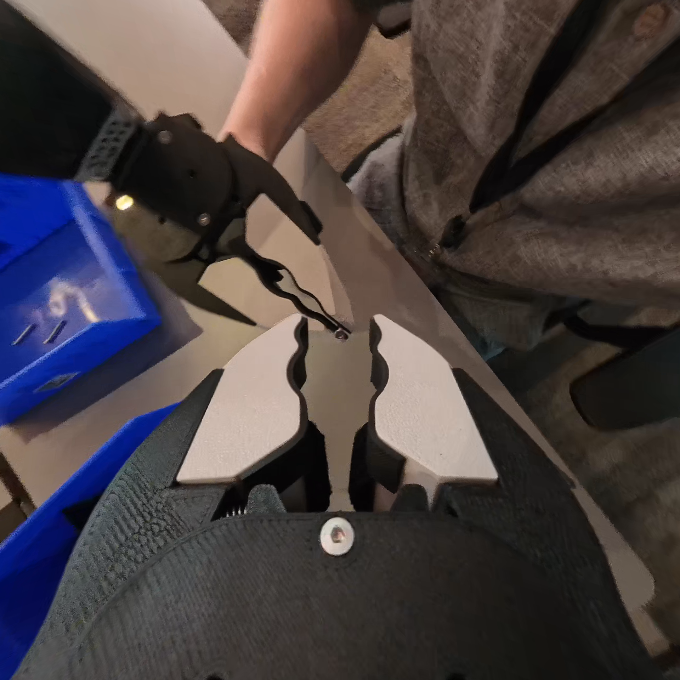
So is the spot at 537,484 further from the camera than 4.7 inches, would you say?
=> Nope.
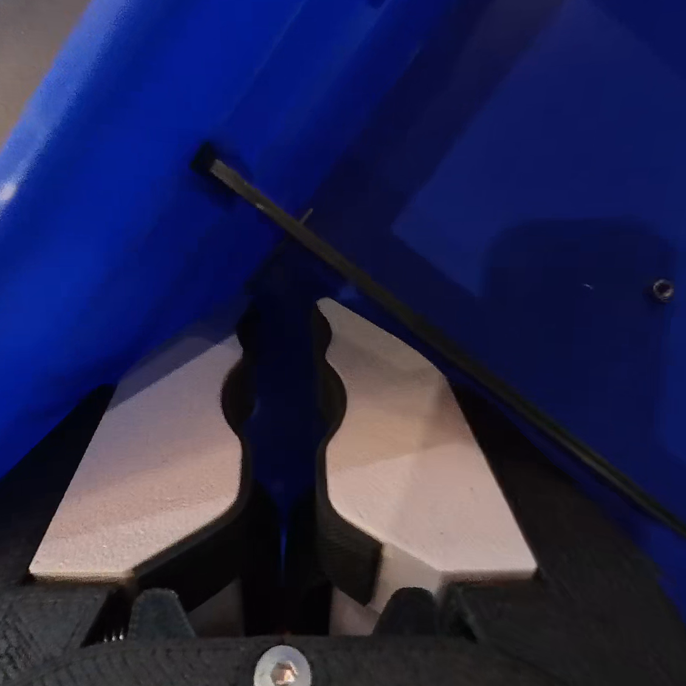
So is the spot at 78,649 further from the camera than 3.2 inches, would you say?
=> Nope.
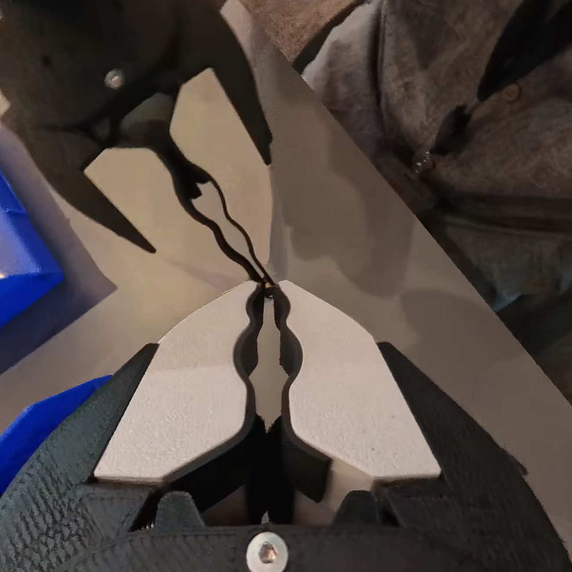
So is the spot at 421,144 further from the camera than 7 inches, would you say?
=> Yep.
